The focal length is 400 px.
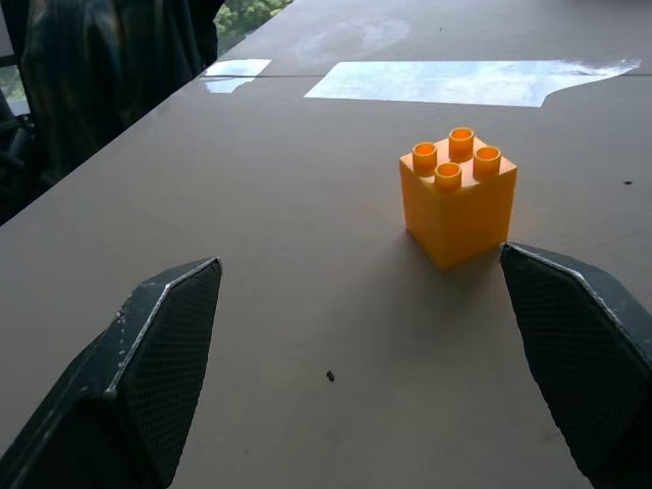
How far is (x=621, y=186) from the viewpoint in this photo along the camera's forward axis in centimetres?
18.8

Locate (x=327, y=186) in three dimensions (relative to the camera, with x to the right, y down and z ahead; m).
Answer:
(0.000, -0.036, 0.244)

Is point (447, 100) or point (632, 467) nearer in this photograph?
point (632, 467)

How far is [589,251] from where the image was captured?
166 millimetres

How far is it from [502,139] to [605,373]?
206 millimetres

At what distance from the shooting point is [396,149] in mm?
261

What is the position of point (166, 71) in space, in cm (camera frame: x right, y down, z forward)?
(-27.5, -30.0, 68.4)

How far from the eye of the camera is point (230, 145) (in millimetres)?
326

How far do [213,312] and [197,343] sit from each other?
0.01m

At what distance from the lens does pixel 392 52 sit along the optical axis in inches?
15.49

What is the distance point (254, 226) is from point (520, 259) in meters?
0.16

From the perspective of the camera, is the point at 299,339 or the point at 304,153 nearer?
the point at 299,339

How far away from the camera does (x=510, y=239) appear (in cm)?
18.1

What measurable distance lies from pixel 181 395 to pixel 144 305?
0.74 inches

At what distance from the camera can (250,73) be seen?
0.45 m

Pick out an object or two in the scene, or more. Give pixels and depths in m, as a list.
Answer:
- yellow-orange studded brick [456,195]: 0.157 m

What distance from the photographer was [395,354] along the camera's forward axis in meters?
0.15

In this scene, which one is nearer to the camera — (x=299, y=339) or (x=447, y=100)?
(x=299, y=339)
